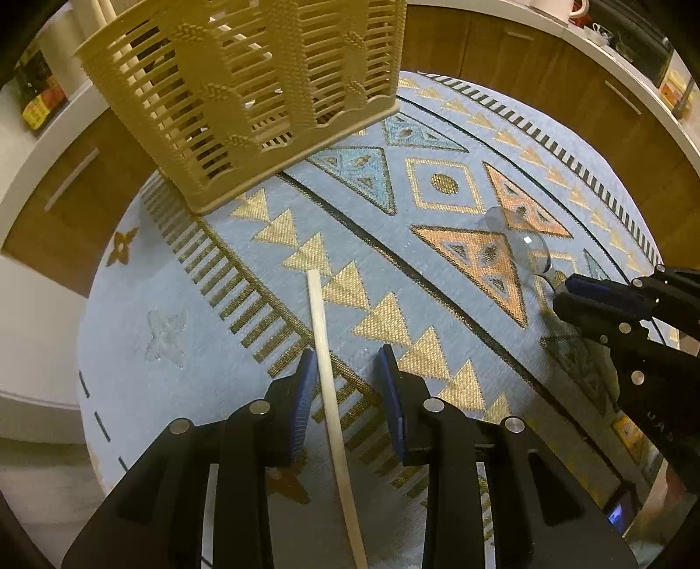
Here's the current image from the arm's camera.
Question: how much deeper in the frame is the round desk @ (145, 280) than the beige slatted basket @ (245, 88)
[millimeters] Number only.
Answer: 47

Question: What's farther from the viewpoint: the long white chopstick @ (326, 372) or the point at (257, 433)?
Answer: long white chopstick @ (326, 372)

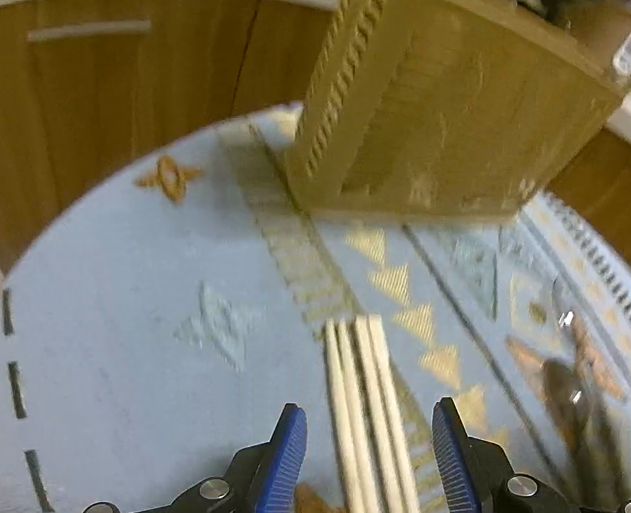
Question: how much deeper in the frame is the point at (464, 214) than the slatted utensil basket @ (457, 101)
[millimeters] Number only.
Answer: 83

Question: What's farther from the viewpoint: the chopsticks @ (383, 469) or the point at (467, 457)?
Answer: chopsticks @ (383, 469)

